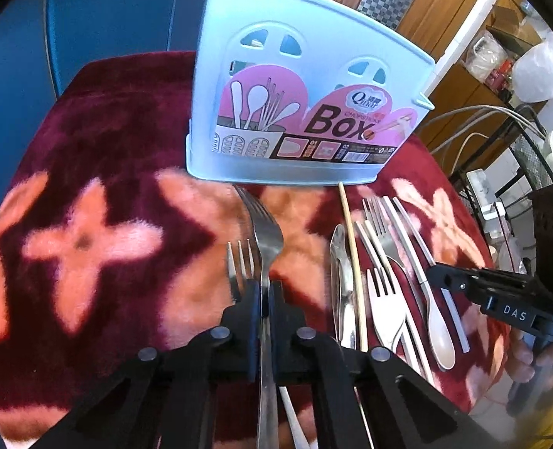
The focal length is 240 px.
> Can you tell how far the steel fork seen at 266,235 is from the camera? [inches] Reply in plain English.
By my estimate, the steel fork seen at 266,235 is 5.6 in from the camera.
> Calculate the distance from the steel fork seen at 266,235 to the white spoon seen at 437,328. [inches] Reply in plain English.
Straight-line distance, the steel fork seen at 266,235 to the white spoon seen at 437,328: 6.3 in.
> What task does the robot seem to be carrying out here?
Picking up a fork
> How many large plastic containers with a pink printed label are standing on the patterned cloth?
One
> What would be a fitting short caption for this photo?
Cutlery beside a pale blue box
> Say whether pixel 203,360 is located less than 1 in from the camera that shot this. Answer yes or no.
No
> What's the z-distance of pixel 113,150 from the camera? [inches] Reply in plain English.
The camera is separated from pixel 113,150 by 6.1 in.
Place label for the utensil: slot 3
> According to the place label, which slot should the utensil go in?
The utensil should go in slot 3.
